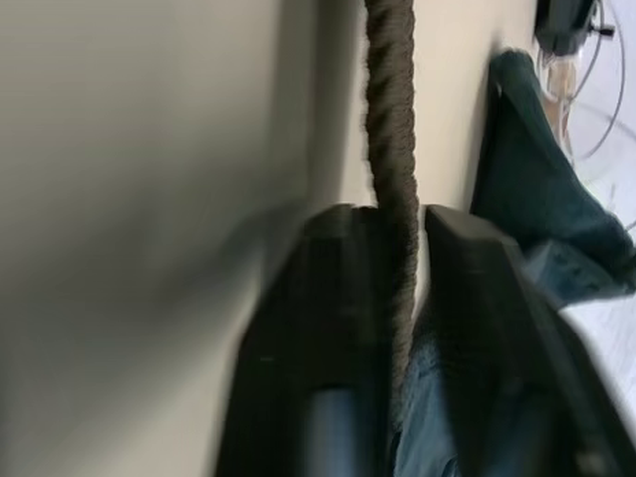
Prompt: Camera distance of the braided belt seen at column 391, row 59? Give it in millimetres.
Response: 83 mm

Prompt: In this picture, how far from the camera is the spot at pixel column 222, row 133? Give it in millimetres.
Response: 80 mm

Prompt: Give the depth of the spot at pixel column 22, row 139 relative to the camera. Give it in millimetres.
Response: 59 mm

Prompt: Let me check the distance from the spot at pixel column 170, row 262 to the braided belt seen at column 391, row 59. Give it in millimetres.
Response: 45 mm

